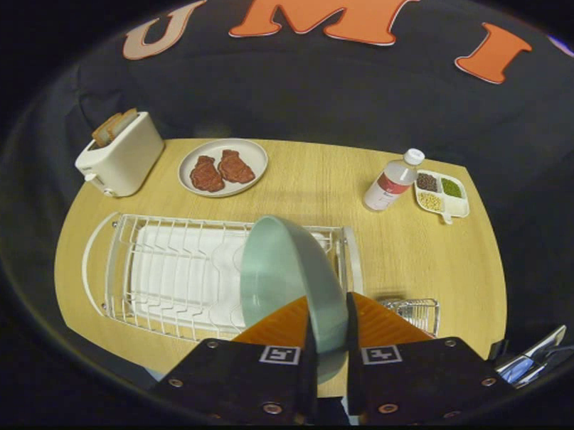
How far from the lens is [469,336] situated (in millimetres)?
312

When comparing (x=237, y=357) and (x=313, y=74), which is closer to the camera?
(x=237, y=357)

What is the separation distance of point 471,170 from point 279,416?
0.869 metres

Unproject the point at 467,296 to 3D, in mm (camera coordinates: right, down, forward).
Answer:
(405, 184, 359)

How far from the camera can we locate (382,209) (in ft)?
1.449

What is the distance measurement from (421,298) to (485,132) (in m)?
0.559

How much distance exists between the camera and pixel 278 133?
583 millimetres

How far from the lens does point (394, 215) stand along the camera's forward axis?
1.506 feet

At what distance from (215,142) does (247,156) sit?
0.101m

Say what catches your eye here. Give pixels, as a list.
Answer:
- white wire dish rack [178, 272]

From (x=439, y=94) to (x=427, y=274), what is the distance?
444 millimetres

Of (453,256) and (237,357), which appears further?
(453,256)

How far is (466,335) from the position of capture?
0.315 metres

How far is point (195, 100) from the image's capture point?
0.495 m

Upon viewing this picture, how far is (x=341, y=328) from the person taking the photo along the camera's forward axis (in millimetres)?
101

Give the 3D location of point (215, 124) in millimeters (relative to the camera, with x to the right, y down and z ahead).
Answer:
(-210, -252, 565)

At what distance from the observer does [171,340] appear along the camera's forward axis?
1.016ft

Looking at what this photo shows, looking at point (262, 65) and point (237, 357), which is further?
point (262, 65)
